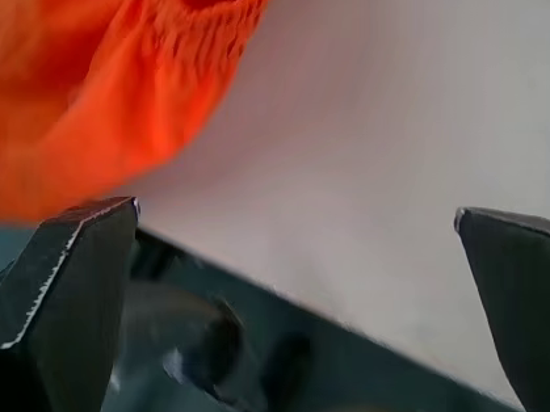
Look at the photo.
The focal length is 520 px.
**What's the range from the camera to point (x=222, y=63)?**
Close to 18.0 cm.

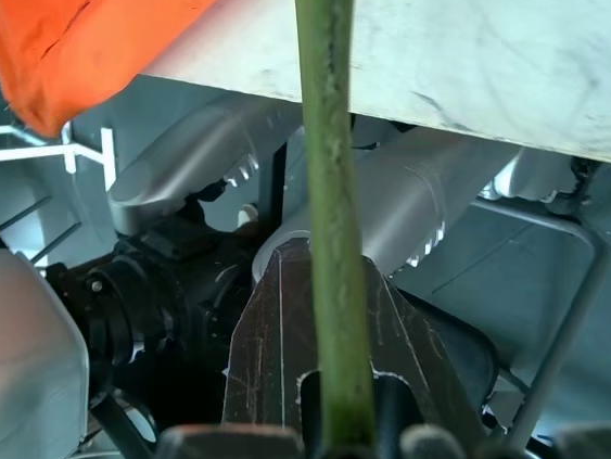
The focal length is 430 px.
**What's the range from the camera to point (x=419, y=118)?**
Close to 13.9 cm.

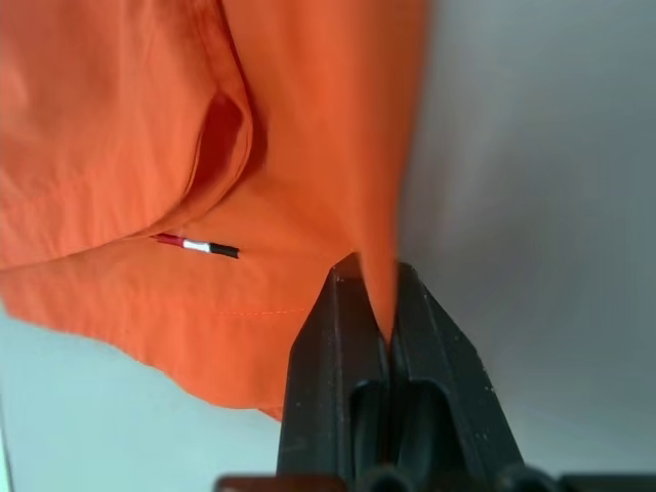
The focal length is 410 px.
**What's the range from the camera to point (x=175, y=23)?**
Close to 10.6 cm.

